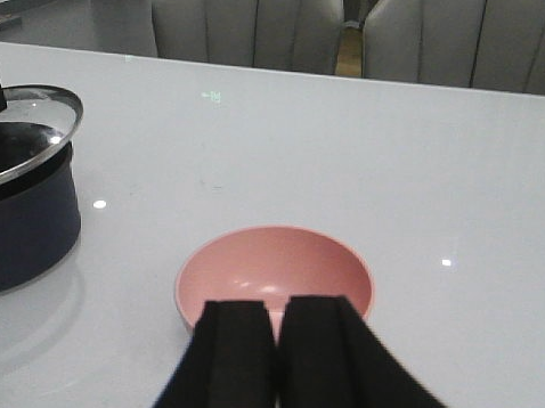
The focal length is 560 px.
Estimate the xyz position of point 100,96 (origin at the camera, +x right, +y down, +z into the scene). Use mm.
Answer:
(-257, -161, 834)

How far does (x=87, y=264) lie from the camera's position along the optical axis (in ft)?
1.597

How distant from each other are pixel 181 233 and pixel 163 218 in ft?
0.111

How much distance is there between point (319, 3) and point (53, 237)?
970mm

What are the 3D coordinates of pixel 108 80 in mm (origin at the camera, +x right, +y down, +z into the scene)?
(-264, -199, 897)

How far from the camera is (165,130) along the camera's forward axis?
2.393 feet

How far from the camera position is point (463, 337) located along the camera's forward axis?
417 millimetres

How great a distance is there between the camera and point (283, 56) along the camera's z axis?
4.533 ft

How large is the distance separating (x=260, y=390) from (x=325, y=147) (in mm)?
613

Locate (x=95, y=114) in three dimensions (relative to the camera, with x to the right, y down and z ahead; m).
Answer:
(-0.246, -0.124, 0.774)

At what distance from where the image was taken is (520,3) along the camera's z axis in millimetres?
1168

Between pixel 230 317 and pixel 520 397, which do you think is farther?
pixel 520 397

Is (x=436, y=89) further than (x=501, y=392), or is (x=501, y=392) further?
(x=436, y=89)

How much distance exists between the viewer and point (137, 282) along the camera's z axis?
468 mm

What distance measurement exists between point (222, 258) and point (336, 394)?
337mm

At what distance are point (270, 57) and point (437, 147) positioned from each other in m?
0.806

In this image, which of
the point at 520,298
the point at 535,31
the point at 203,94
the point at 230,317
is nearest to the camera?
the point at 230,317

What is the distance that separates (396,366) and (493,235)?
47.7cm

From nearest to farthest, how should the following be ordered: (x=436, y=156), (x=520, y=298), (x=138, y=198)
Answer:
(x=520, y=298) < (x=138, y=198) < (x=436, y=156)

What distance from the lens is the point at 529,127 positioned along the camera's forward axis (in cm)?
73.9

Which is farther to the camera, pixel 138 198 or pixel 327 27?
pixel 327 27

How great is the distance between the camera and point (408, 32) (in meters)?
1.214

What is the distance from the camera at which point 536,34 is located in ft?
3.806
